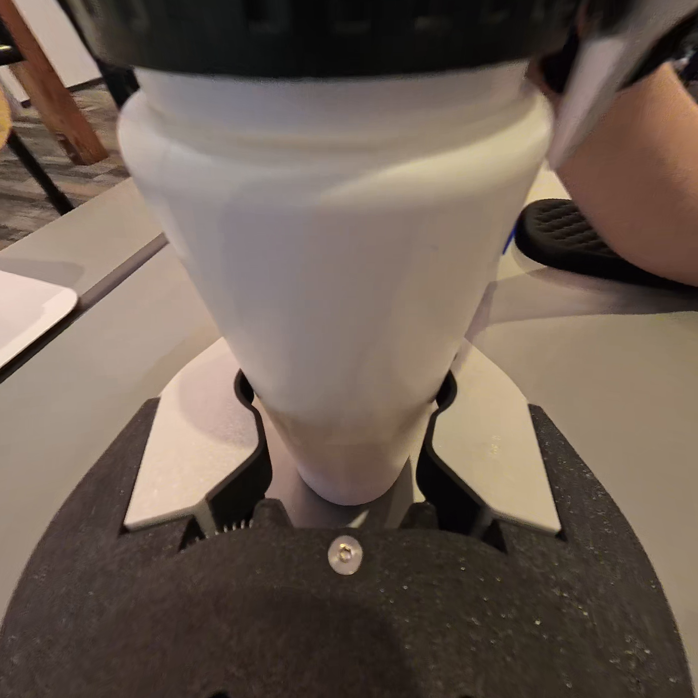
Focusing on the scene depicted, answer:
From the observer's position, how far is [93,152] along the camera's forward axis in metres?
2.224

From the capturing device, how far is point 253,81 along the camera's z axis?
3.3 centimetres

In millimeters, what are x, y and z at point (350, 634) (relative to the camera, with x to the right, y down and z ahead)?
(0, 40, 41)

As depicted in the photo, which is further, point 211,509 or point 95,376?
point 95,376

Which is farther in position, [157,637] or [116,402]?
[116,402]

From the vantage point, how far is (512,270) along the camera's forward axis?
0.311m

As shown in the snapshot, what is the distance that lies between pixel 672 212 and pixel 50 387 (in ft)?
1.478

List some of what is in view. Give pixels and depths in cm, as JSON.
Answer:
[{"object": "grey table", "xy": [589, 396], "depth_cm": 22.0}, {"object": "black lid", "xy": [321, 34], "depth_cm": 3.0}, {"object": "white bottle", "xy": [332, 264], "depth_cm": 4.5}]

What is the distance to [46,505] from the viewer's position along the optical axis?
0.178 meters

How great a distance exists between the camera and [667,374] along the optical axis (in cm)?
23.1

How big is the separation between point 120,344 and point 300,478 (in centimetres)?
20.0

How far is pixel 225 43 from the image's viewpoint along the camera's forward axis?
31 mm

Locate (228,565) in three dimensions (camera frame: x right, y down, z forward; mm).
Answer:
(-20, 35, 48)

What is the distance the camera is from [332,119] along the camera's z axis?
36 mm

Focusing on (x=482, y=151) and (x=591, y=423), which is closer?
(x=482, y=151)

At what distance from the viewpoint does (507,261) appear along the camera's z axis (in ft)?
1.042

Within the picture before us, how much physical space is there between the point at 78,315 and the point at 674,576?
1.542 ft

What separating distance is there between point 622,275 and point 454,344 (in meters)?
0.336
